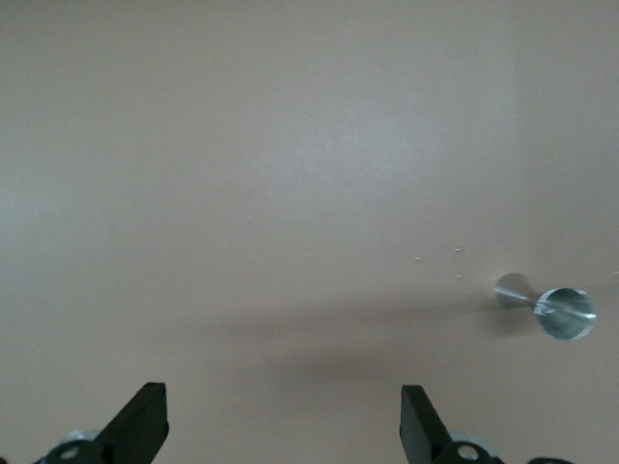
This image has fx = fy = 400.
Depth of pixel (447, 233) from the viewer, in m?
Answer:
0.459 m
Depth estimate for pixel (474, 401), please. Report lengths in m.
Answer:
0.465 m
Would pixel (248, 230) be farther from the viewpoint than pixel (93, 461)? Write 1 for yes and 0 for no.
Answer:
1
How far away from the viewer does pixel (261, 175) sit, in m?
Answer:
0.472 m
